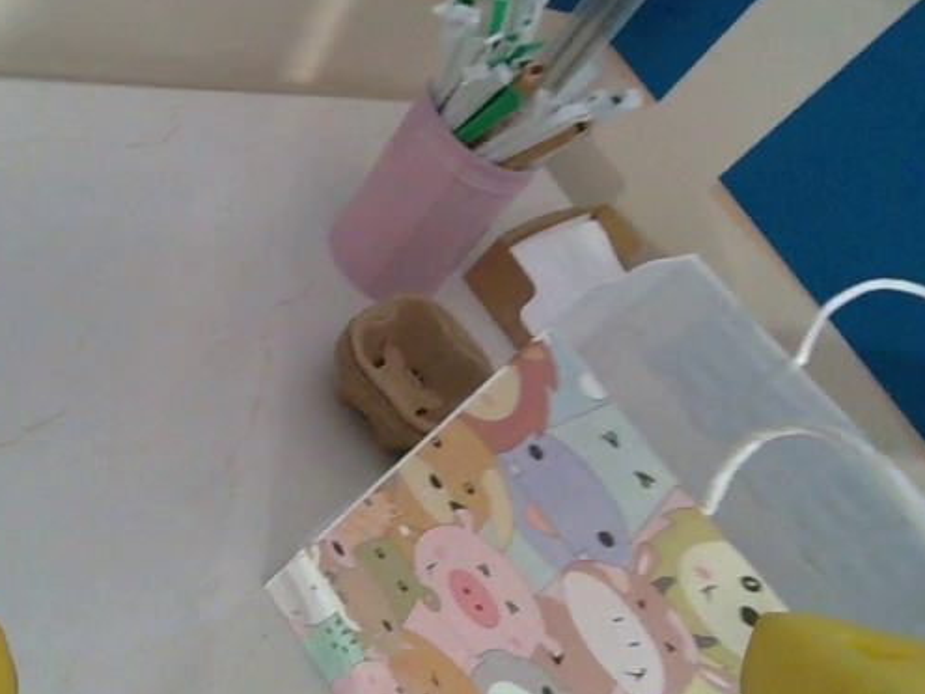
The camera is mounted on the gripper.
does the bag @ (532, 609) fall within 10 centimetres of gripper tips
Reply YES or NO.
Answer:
NO
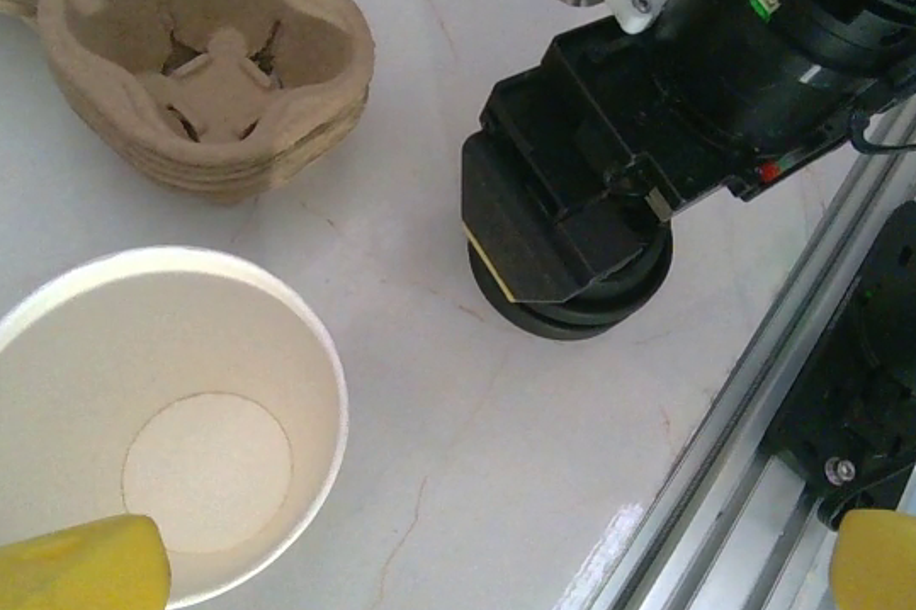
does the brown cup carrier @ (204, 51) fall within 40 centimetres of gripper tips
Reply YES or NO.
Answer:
YES
